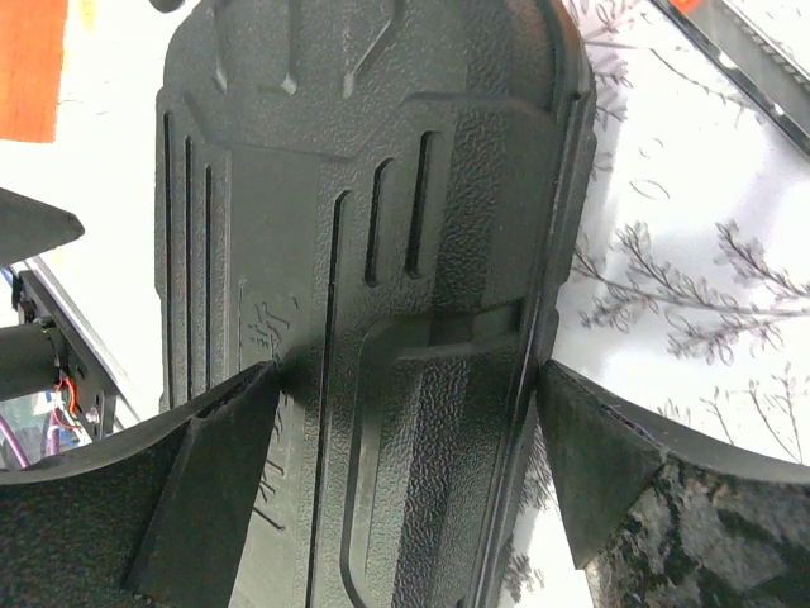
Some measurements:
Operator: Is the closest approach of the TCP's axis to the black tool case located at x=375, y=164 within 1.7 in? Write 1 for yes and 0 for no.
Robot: 0
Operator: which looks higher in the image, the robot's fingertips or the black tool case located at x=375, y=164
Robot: the black tool case located at x=375, y=164
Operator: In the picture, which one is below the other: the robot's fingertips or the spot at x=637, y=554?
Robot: the spot at x=637, y=554
